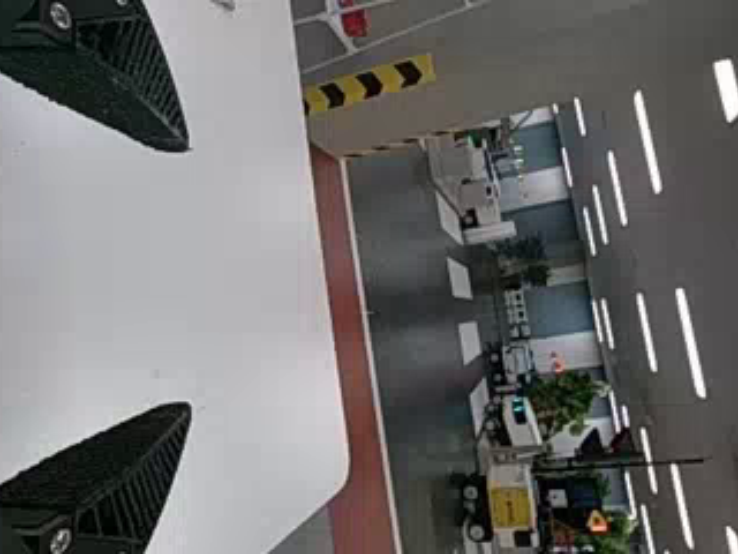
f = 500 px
### What is the distance between the camera and pixel 413,319?
Approximately 448 centimetres.

### Checking: how far is pixel 716,121 from my camera right now?
The camera is 398 centimetres from pixel 716,121.

### Straight-line distance, pixel 522,38 to pixel 365,125?
Approximately 96 centimetres.

